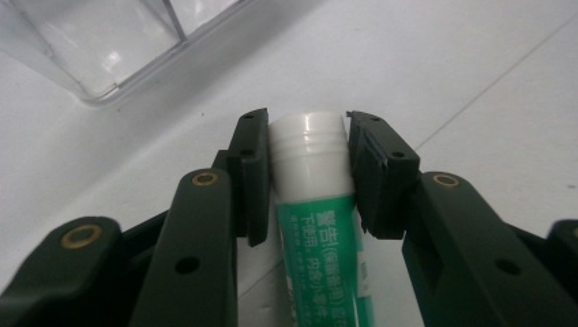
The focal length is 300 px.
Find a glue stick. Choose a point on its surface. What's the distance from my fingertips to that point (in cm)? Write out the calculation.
Where the fingertips would meet: pixel (302, 150), depth ≈ 10.8 cm
Glue stick: pixel (326, 269), depth ≈ 8.4 cm
Ahead = object depth - fingertip depth = 8.4 - 10.8 = -2.4 cm
Right of the fingertips ≈ 0.6 cm
Down from the fingertips ≈ 3.4 cm
Distance = sqrt(ahead^2 + right^2 + down^2) = sqrt((-2.4)^2 + 0.6^2 + 3.4^2) = 4.2 cm
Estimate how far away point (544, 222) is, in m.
0.121
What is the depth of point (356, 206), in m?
0.093
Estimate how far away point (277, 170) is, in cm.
9.4
